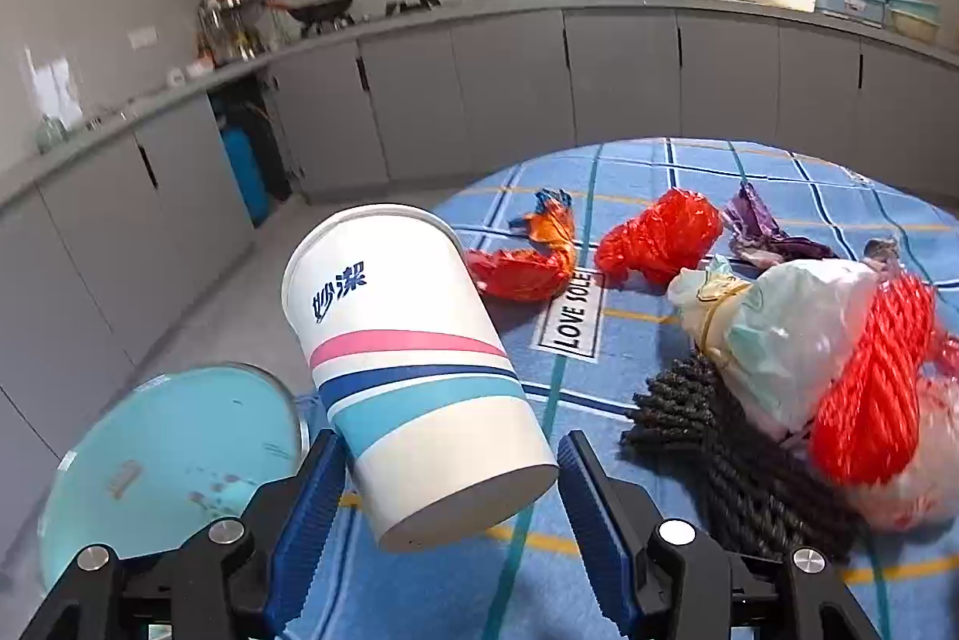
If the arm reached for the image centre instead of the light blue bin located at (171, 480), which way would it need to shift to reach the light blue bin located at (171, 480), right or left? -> Left.
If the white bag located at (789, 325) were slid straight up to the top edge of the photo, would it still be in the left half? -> No.
